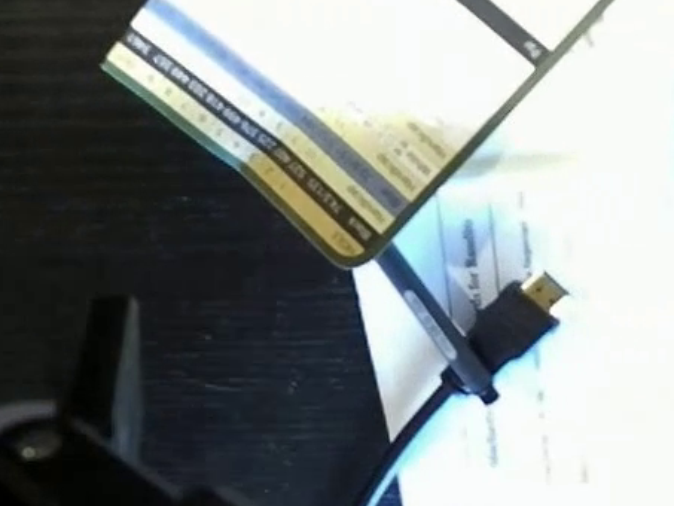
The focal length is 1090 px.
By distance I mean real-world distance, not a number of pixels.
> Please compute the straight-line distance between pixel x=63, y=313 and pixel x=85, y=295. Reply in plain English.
Best guess: 0.012 meters.
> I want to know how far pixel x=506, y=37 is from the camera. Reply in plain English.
Looks like 0.306 meters.
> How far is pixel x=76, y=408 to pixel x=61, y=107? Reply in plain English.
Looks like 0.253 meters.
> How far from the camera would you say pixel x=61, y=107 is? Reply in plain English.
Pixel x=61, y=107 sits about 0.360 meters away.
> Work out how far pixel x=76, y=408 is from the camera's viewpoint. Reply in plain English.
0.124 meters from the camera.
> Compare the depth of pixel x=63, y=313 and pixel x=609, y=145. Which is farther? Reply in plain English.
The more distant is pixel x=63, y=313.
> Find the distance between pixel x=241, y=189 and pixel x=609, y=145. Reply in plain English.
Straight line: 0.116 meters.
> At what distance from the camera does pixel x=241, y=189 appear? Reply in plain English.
About 0.361 meters.
